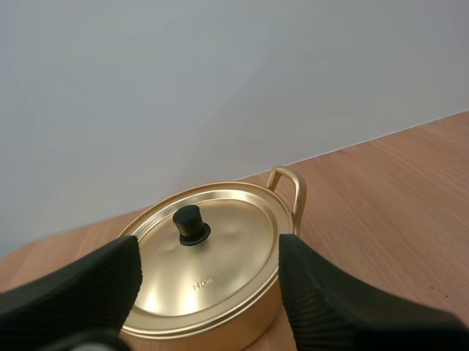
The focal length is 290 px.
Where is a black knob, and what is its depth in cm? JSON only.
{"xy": [190, 224], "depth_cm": 22.8}
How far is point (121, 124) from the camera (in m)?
0.385
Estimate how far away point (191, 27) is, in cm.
34.0
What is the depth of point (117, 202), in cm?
44.0
